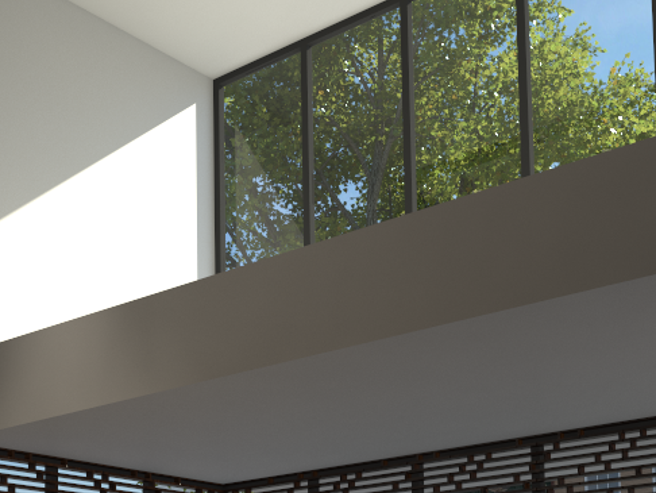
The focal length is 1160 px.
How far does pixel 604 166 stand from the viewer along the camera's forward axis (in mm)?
4509

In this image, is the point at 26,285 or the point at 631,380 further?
the point at 26,285

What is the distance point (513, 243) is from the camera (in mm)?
4664

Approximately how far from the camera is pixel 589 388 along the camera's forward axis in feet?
19.1

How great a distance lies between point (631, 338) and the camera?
5001 mm

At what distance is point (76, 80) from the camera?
841cm

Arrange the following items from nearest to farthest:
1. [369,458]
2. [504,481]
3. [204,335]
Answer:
1. [204,335]
2. [504,481]
3. [369,458]

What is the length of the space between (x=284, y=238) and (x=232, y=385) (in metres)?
3.15

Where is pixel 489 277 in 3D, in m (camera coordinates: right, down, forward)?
(0.63, 0.12, 4.69)

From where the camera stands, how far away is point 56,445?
6.90 m

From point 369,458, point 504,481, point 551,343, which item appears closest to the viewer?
point 551,343

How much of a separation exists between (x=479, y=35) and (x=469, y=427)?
269 cm

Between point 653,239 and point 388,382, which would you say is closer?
point 653,239

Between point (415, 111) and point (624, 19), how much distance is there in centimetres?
148

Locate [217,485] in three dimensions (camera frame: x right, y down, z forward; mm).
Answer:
(-803, 1691, 8363)

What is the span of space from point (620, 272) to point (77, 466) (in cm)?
428

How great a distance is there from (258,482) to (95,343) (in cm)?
250

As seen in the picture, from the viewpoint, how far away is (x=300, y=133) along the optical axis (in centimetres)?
887

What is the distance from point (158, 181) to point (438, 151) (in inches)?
82.1

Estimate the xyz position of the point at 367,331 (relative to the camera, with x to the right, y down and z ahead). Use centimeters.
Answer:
(17, 35, 500)

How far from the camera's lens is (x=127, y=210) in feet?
27.8

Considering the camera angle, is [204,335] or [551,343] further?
[204,335]

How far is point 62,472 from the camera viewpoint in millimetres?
7387
